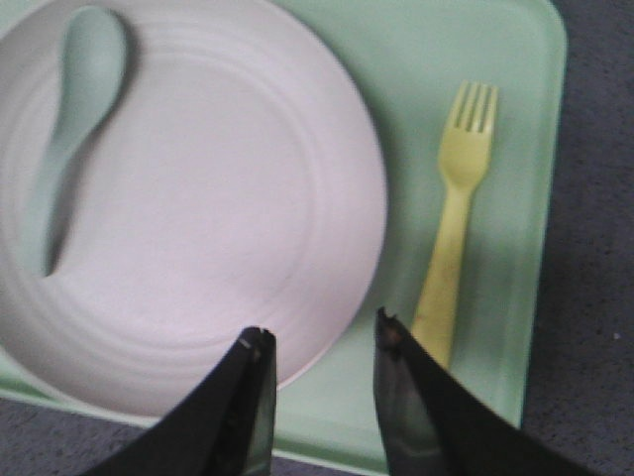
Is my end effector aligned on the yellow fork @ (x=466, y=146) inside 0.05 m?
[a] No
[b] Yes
a
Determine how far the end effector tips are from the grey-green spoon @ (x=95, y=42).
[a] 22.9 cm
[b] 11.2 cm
a
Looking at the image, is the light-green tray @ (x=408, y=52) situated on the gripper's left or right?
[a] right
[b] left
a
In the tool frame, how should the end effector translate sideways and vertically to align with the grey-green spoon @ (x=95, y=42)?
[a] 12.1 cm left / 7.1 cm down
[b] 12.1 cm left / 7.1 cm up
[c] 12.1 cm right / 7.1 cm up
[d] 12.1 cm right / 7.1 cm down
b
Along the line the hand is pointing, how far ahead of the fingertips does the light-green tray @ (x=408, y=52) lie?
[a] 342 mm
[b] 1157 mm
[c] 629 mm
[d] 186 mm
d
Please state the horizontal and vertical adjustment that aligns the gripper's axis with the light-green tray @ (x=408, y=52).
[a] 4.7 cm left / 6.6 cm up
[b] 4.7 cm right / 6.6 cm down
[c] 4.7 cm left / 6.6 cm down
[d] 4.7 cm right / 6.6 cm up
d
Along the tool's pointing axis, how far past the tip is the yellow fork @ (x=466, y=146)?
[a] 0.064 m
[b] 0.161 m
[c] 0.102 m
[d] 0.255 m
b
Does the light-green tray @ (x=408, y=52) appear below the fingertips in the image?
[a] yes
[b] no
b
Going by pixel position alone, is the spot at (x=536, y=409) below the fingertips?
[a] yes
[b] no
a
